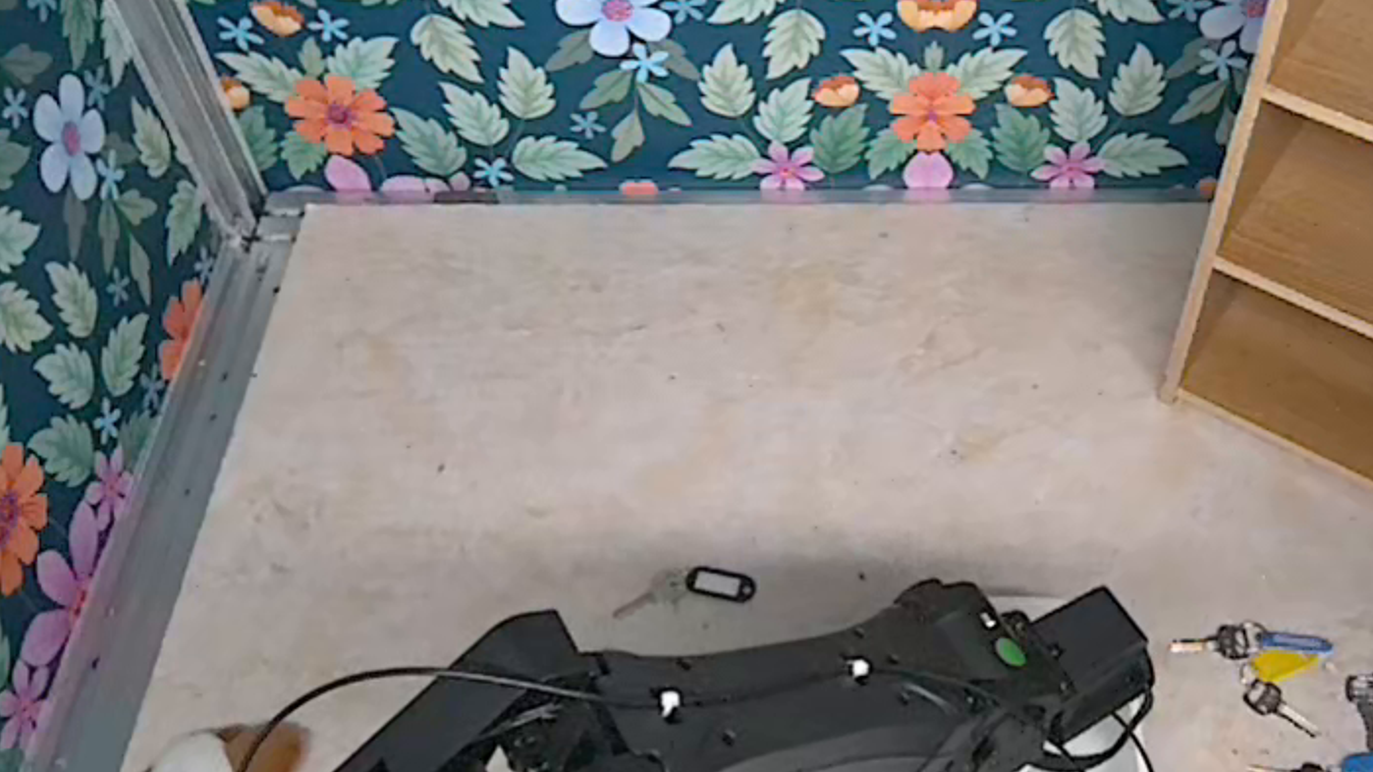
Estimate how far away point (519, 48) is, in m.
1.148
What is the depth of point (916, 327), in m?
1.144
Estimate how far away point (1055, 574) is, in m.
1.005
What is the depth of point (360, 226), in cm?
121.9
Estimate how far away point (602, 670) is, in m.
0.514
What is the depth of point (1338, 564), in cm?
101.2
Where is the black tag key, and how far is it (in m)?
(715, 584), 0.994 m
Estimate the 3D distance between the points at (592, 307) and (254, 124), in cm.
33.7
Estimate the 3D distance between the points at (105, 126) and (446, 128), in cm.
25.8
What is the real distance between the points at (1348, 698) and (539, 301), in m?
0.675
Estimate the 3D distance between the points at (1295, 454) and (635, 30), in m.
0.601
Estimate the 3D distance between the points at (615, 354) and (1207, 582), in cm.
48.0
